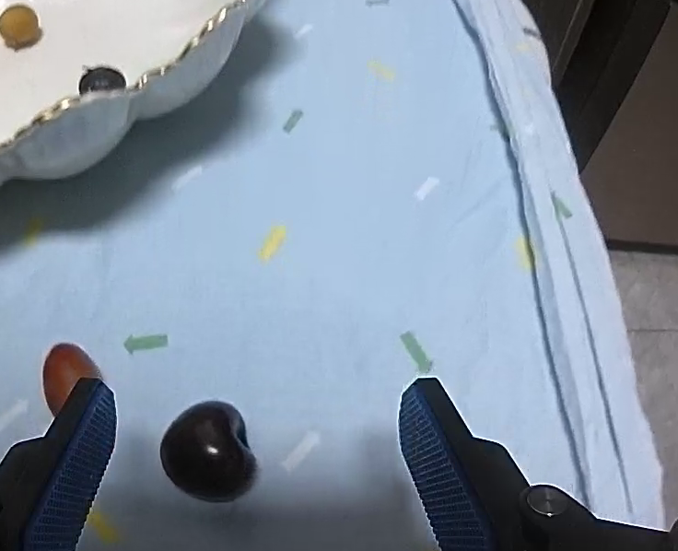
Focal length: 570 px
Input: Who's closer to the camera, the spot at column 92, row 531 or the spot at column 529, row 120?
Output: The spot at column 92, row 531
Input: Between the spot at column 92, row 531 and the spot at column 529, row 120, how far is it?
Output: 0.242 meters
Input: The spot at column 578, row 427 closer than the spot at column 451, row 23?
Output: Yep
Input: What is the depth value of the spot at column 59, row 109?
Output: 0.141 meters
